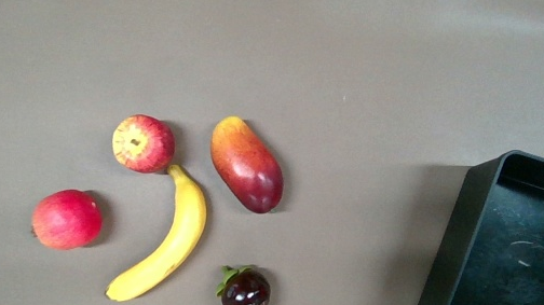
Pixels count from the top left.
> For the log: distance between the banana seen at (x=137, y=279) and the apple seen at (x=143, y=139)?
17.3 centimeters
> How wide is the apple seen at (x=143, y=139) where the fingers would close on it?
7.1 centimeters
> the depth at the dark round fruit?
48.3 centimeters
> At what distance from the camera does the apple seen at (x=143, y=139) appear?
48.3 centimeters
